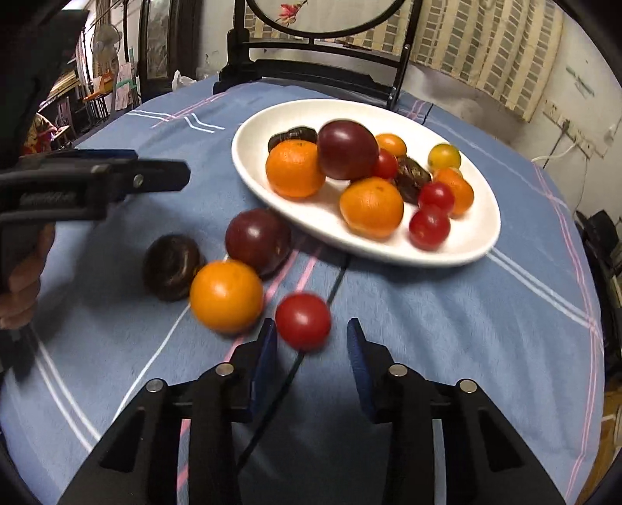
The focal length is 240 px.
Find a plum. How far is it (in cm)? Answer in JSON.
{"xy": [256, 241], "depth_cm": 11.9}
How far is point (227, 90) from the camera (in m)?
0.37
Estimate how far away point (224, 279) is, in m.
0.10
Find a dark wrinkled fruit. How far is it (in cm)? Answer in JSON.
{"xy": [170, 266], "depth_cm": 11.8}
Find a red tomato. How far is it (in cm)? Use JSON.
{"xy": [303, 320], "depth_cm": 10.7}
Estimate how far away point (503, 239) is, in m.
0.19
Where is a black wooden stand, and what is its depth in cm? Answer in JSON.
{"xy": [311, 74], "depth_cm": 33.9}
